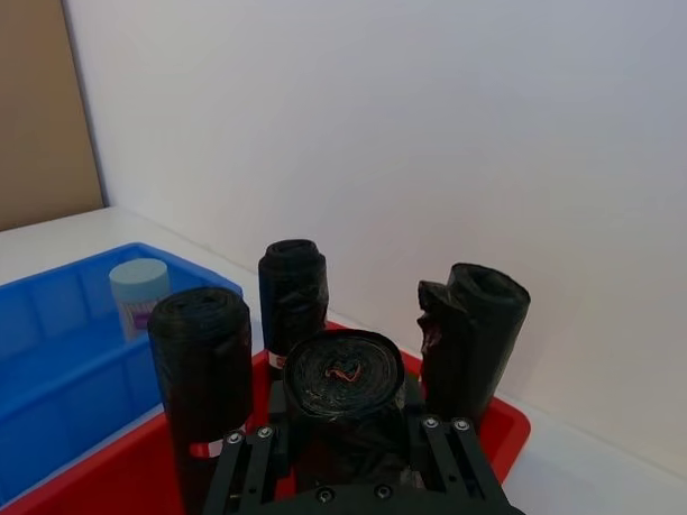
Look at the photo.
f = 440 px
### what depth is the spot at x=607, y=254 at
~30.5 cm

### Estimate how far from the lens the black rolled pack seen at x=344, y=402 is.
~14.0 cm

### Which one is more in the foreground, the spot at x=403, y=471 or the spot at x=650, y=296?
the spot at x=403, y=471

### Measure the black rolled pack seen at x=344, y=402 to the spot at x=524, y=341, straight line.
~27.4 cm

### Which lies at a shorter distance from the camera: the spot at x=231, y=201 or the spot at x=524, y=341?
the spot at x=524, y=341

### Say the depth of the spot at x=359, y=432.
~13.7 cm

### From where this photo was taken, how far away is the spot at x=620, y=379?
~32.7 cm

### Between the spot at x=231, y=201 and the spot at x=650, y=296, how far is it?
~45.8 cm

